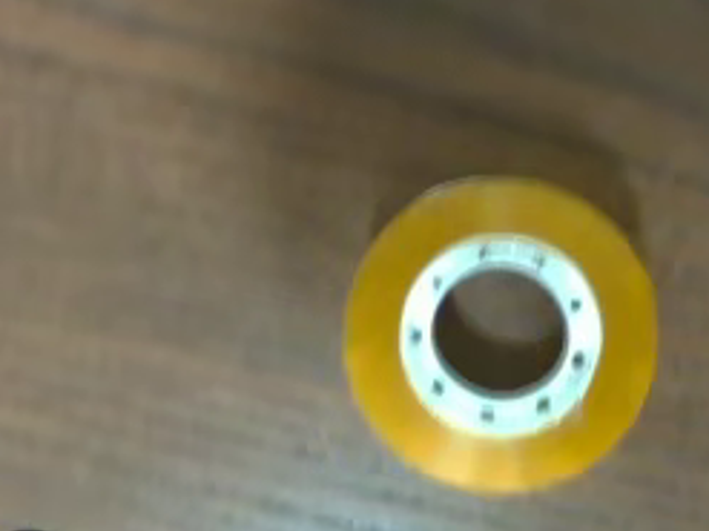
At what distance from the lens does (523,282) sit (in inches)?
7.11

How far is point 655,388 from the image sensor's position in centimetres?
17.7

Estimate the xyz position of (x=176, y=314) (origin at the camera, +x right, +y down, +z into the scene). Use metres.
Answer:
(-0.034, 0.010, 0.190)

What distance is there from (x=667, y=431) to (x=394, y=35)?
0.095m

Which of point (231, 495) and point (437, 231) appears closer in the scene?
point (437, 231)

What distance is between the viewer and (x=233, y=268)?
0.618ft

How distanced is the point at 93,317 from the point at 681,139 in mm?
121

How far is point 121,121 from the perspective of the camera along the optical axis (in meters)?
0.191

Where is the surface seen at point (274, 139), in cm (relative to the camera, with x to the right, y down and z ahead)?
(-1.5, -2.5, 18.7)

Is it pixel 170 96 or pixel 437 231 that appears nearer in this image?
pixel 437 231

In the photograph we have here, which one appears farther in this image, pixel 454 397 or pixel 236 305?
pixel 236 305

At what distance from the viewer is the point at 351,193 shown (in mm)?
185

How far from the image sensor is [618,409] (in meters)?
0.161

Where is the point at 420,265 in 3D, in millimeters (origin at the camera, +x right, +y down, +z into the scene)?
(12, 0, 164)

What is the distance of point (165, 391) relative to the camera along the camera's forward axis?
19.1cm

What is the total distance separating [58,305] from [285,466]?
5.5cm

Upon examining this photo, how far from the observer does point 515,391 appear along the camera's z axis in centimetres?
18.1

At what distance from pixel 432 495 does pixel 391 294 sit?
0.147ft

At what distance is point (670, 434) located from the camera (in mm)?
177

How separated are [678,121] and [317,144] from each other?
7.1cm

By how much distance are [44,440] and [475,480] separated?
0.285 feet
